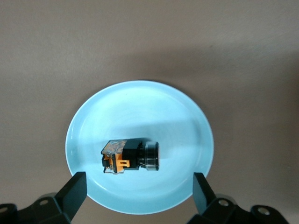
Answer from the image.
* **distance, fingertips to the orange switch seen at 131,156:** 4.7 cm.
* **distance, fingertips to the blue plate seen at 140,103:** 9.8 cm.
